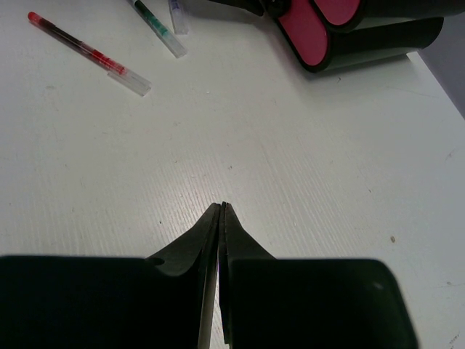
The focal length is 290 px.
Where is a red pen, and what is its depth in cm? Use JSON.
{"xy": [88, 52], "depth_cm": 28.7}
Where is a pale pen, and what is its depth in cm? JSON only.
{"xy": [177, 14], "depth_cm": 33.3}
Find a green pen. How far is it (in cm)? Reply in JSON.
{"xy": [158, 27], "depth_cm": 31.8}
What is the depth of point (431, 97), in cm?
39.9
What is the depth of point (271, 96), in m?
0.33
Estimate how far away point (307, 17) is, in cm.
31.7
